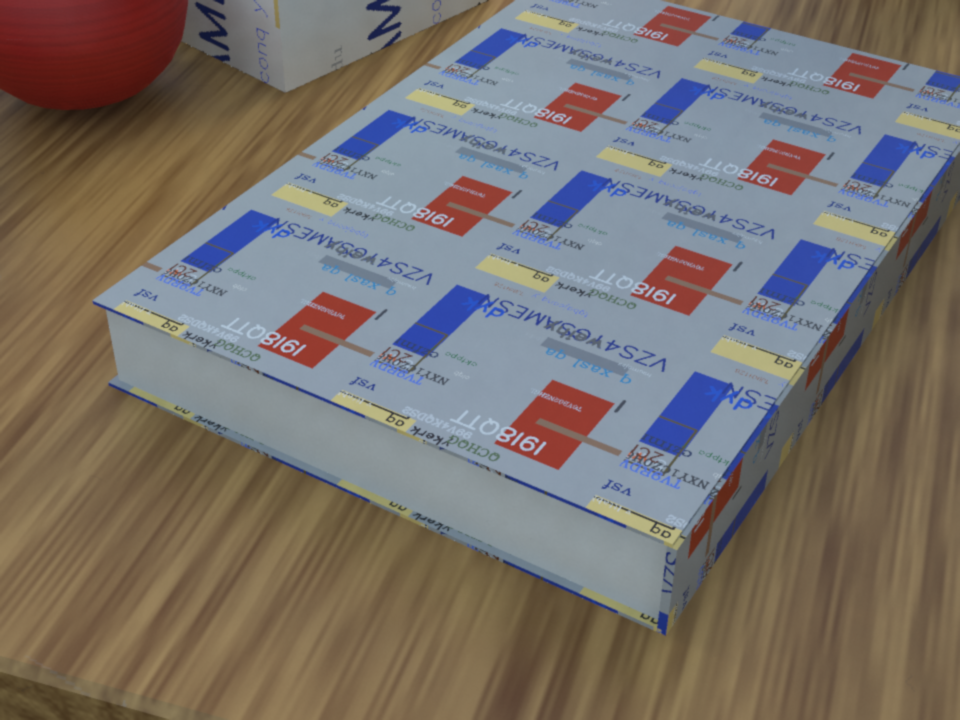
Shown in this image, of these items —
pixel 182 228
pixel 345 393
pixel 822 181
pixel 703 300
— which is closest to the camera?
pixel 345 393

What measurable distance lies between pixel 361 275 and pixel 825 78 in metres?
0.157

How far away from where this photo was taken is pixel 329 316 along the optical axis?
320mm

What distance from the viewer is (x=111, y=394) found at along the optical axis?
337 millimetres

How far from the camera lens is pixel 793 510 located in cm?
30.8

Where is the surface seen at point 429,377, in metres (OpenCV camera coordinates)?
(-0.010, 0.004, 0.304)

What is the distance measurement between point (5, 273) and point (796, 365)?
20.1cm

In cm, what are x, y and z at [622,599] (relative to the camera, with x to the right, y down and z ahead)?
(2.8, 4.7, 28.5)

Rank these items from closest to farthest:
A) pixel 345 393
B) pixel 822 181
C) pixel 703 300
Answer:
pixel 345 393 → pixel 703 300 → pixel 822 181

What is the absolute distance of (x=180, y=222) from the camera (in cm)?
39.4

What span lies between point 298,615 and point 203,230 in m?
0.106

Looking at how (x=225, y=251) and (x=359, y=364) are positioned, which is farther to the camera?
(x=225, y=251)

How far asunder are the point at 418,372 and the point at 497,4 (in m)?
0.234

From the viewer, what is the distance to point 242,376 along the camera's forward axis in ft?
1.026

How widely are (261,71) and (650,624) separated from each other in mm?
243

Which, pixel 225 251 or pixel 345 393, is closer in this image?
pixel 345 393

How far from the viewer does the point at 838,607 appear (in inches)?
11.30

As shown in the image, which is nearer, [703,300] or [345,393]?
[345,393]

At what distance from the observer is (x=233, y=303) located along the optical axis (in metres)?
0.324

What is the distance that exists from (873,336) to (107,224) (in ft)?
0.660

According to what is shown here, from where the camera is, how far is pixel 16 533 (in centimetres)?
30.1

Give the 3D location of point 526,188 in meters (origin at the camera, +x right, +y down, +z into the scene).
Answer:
(0.012, -0.042, 0.362)

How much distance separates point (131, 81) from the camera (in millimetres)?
424
